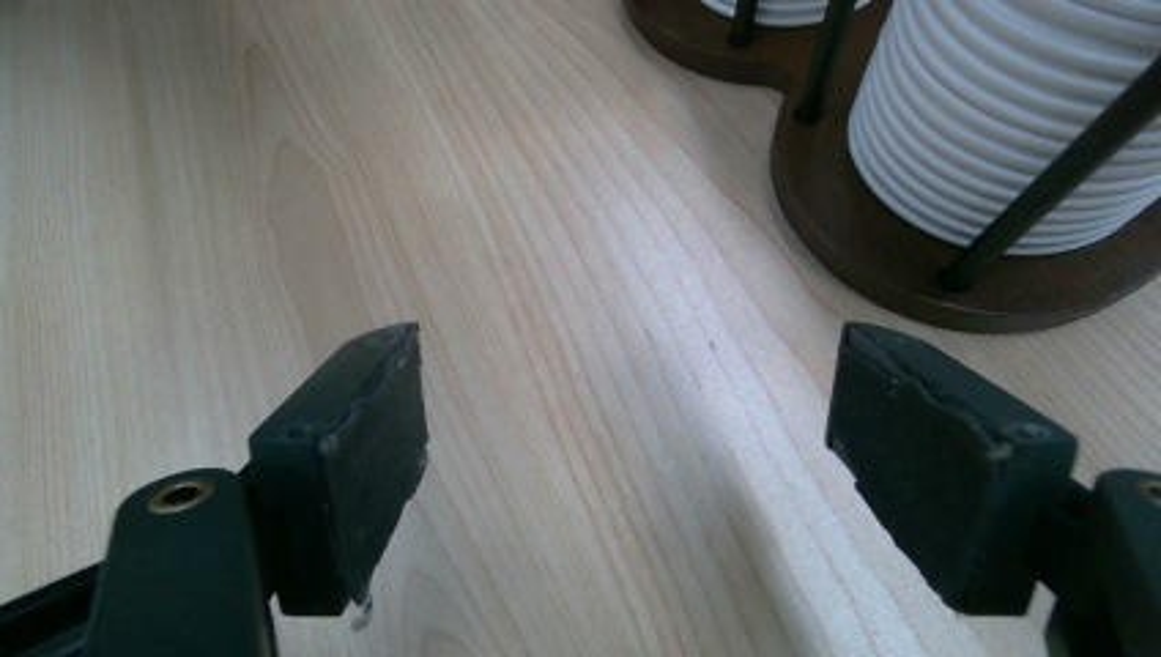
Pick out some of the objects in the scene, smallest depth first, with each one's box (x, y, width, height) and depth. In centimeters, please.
white plate stack: [849, 0, 312, 255], 12.7 cm
dark wooden holder: [624, 0, 537, 334], 16.6 cm

